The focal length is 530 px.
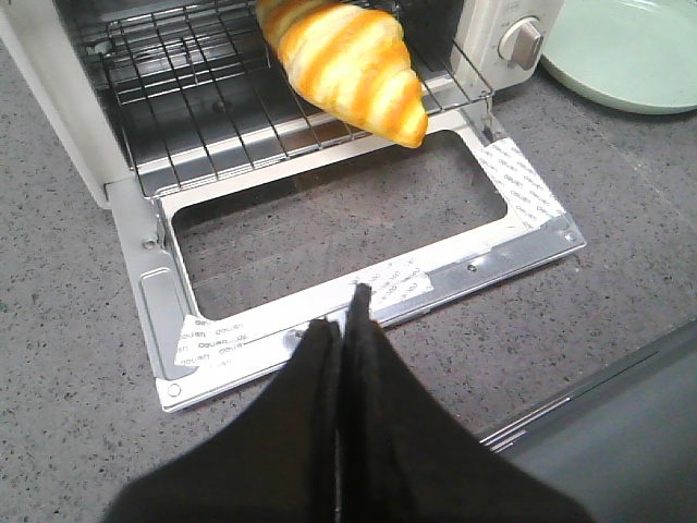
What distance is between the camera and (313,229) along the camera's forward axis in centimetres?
40.0

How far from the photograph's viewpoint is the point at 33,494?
0.297 m

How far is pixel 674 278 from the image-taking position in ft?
1.275

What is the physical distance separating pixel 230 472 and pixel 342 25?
31.5 centimetres

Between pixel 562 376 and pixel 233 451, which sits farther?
pixel 562 376

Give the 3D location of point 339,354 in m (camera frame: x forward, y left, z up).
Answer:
(0.115, 0.002, -0.025)

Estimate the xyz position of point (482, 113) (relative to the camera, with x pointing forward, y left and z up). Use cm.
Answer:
(41.8, -10.4, 9.6)

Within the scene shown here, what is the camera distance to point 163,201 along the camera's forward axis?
360 millimetres

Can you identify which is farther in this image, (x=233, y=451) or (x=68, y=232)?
(x=68, y=232)

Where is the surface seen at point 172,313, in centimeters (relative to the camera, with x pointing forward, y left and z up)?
(31.9, 10.5, -4.5)

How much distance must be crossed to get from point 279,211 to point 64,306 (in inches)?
6.25

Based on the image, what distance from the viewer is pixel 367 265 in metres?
0.385

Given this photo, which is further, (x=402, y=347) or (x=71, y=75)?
(x=402, y=347)

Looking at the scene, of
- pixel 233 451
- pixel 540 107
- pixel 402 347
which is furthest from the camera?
pixel 540 107

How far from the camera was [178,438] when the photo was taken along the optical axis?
0.316 meters

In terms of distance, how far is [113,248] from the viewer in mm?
385

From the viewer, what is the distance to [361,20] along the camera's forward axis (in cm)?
33.4

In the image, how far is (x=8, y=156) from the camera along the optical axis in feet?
1.406

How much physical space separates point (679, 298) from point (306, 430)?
389 millimetres

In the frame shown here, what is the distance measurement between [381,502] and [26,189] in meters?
0.431

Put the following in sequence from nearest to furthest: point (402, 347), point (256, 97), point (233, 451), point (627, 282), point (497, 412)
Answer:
point (233, 451), point (497, 412), point (402, 347), point (627, 282), point (256, 97)

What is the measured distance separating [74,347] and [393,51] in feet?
0.905

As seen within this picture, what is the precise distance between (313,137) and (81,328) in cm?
20.4
